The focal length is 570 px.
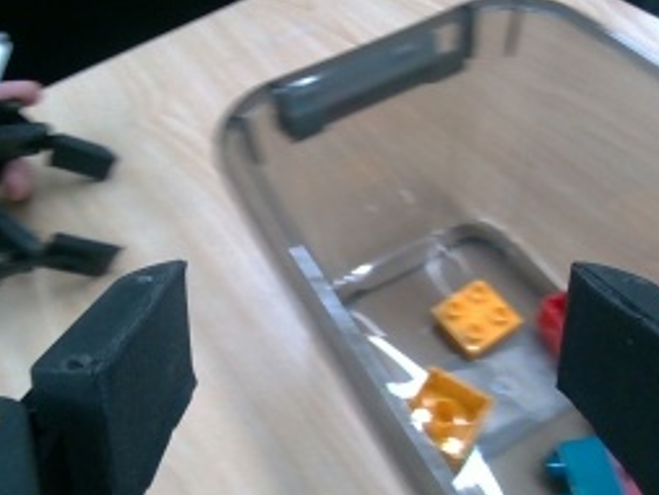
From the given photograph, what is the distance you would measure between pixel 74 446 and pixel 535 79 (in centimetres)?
25.1

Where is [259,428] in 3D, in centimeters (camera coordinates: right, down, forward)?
(-3.4, 8.9, 27.6)

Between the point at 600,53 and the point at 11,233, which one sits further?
the point at 11,233

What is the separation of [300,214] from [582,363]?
192 mm

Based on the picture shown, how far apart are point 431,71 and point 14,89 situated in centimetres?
26.3

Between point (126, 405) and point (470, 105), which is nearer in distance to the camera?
point (126, 405)

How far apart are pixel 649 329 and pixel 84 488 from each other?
7.8 cm

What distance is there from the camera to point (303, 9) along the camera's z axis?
490 mm

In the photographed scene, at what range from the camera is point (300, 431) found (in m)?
0.273

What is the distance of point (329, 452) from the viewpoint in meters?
0.266

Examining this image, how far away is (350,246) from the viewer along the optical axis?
0.311 m

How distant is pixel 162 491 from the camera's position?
0.262m

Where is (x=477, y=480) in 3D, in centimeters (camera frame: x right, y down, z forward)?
(6.7, 10.5, 25.1)

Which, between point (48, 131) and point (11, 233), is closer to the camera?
point (11, 233)

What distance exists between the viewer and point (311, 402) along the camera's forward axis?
0.921ft

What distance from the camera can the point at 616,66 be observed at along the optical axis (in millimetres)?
226

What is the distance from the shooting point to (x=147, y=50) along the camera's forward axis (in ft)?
1.558
